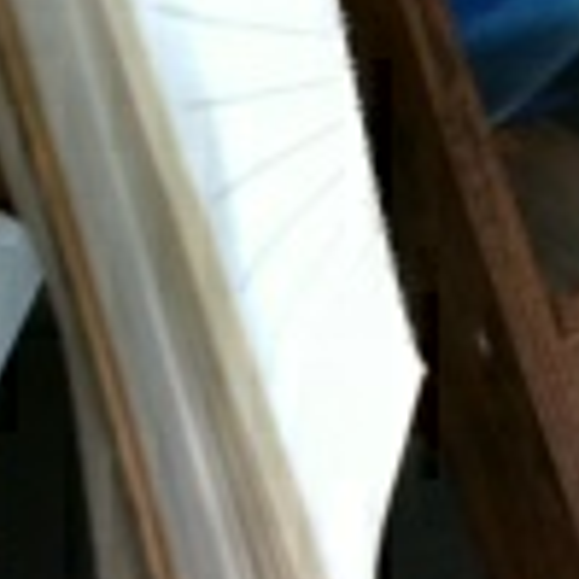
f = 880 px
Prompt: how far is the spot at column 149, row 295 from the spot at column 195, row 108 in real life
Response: 0.8 in.

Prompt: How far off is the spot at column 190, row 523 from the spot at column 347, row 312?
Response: 2.7 in.

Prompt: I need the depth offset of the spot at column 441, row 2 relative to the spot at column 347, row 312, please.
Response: 4.1 in.

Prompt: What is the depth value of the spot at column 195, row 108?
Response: 3.1 in.

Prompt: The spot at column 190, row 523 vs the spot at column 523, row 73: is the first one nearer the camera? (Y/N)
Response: Y.

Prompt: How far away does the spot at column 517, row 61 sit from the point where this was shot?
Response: 12.2 in.

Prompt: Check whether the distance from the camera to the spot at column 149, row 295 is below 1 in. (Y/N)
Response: N.

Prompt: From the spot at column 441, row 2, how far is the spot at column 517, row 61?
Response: 3.1 in.

